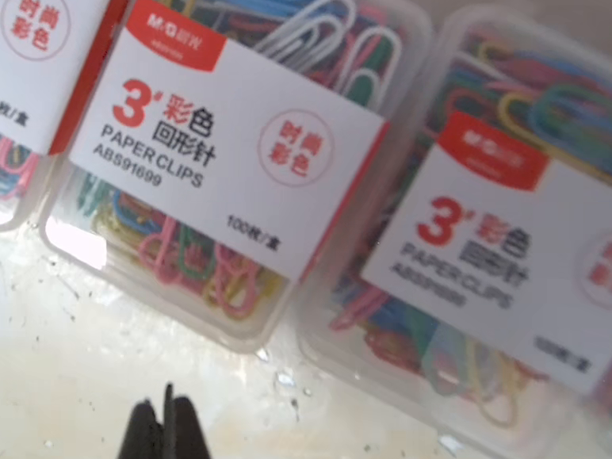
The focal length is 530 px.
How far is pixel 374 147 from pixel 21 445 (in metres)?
0.119

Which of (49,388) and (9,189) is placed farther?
(49,388)

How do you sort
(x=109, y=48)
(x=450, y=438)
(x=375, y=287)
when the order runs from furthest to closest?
(x=450, y=438), (x=375, y=287), (x=109, y=48)

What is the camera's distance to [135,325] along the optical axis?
13.4cm

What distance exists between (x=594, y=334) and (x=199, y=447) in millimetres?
74

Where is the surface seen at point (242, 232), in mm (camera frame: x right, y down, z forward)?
(-13, 0, 105)

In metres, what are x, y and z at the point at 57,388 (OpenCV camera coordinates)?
(-0.065, 0.039, 0.137)

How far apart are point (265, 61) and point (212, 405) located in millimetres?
87

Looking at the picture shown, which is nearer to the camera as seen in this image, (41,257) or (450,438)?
(41,257)

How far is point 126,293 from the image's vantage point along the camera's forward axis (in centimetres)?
13.1

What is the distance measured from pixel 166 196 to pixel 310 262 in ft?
0.100

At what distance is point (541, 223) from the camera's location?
10.7cm

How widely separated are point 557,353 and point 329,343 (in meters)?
0.044

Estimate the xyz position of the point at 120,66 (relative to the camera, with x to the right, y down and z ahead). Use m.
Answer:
(-0.034, -0.028, 0.091)

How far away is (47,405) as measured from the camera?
13.8 centimetres

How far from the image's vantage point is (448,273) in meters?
0.111

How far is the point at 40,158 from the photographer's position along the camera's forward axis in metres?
0.098

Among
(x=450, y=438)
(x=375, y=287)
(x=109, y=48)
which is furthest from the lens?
(x=450, y=438)

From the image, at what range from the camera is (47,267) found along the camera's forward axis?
0.415ft

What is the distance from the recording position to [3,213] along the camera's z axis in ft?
0.339

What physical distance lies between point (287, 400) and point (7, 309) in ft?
0.243

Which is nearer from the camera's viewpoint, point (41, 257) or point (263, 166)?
point (263, 166)

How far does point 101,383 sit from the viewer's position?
137 millimetres
